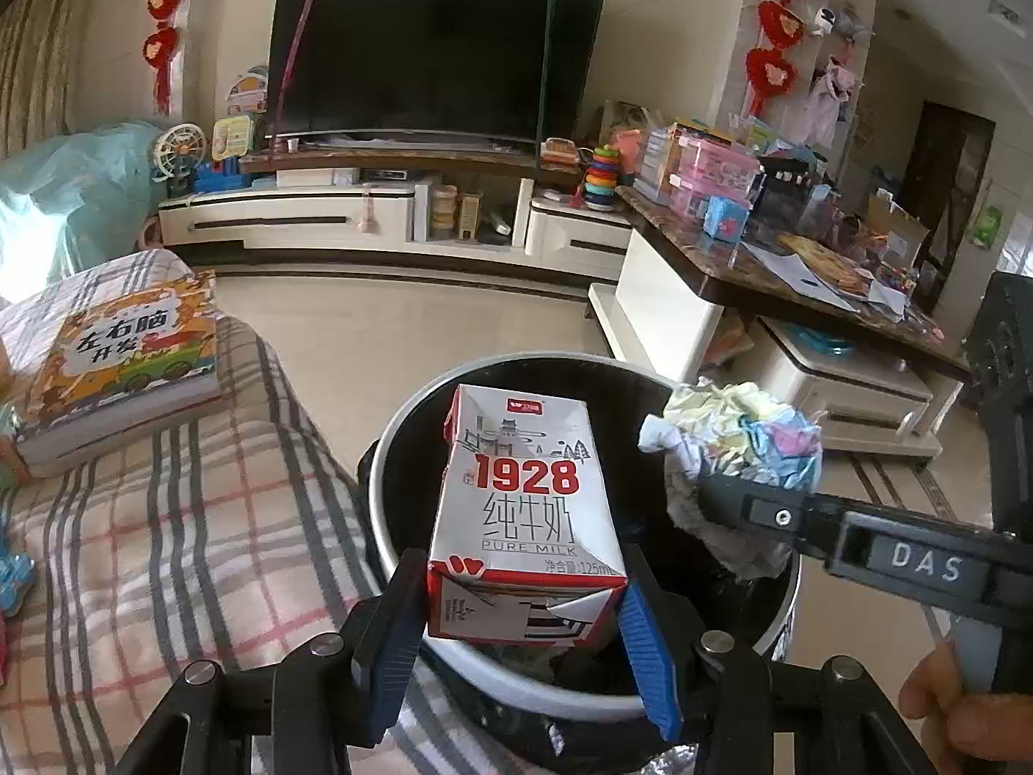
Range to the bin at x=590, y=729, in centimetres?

The depth is 12.8 cm.

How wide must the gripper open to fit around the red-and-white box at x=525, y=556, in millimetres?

About 43 mm across.

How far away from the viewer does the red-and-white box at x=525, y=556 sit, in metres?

It's roughly 0.101 m from the lens.

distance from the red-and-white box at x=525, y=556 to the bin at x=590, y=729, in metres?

Somewhere around 0.077 m.

